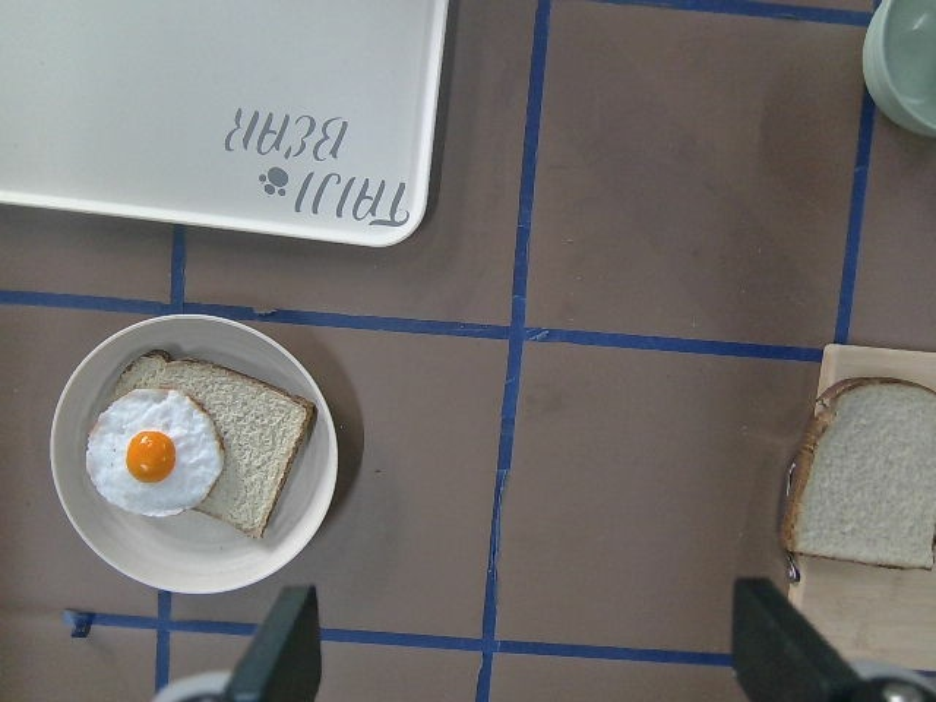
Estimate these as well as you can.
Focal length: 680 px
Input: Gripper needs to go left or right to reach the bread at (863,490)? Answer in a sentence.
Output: The answer is right.
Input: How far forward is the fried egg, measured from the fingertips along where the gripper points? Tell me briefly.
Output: 30.3 centimeters more.
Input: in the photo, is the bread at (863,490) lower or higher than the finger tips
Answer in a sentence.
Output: The bread at (863,490) is higher in the photo.
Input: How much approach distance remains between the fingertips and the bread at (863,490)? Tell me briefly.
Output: 32.7 centimeters.
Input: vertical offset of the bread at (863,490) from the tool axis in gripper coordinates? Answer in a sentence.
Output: Go 8.0 centimeters down.
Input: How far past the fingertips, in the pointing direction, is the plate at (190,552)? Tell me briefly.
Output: Around 33.0 centimeters forward.
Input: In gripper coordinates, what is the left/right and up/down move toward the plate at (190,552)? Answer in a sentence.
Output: Go 22.0 centimeters to the left and 12.8 centimeters down.
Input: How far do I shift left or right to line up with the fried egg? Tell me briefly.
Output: For the fried egg: 23.1 centimeters to the left.
